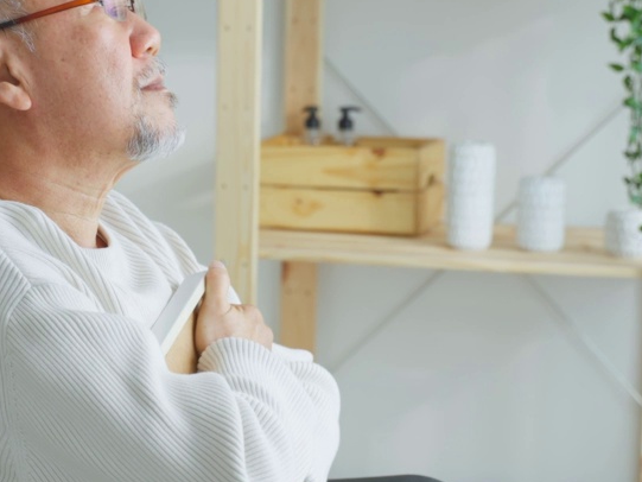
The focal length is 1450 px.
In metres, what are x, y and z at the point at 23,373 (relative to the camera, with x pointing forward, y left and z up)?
(1.18, 0.25, -0.11)

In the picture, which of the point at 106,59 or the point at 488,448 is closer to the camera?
the point at 106,59

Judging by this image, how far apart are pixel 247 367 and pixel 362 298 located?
1596 mm

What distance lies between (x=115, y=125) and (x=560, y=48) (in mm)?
1463

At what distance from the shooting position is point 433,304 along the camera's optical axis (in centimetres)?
287

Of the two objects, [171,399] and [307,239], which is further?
[307,239]

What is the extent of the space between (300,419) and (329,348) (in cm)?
161

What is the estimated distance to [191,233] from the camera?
291 cm

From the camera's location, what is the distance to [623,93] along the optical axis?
8.89 feet

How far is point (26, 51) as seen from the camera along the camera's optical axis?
140 centimetres

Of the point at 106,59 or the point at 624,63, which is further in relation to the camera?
the point at 624,63

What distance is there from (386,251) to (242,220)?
25 centimetres

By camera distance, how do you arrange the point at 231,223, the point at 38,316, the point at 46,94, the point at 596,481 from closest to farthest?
the point at 38,316
the point at 46,94
the point at 231,223
the point at 596,481

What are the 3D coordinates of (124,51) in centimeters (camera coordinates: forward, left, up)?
(144, 20, 19)

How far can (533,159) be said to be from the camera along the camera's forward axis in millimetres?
2750

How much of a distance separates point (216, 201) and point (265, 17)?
54 cm

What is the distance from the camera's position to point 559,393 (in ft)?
9.34

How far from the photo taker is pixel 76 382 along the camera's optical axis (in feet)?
3.83

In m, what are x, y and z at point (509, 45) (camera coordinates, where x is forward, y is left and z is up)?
(2.73, -0.35, 0.36)

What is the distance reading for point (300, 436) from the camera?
129cm

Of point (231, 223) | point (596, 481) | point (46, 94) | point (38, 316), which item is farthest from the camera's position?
point (596, 481)

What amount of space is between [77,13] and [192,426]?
0.46 meters

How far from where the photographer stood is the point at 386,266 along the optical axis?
2.84 meters
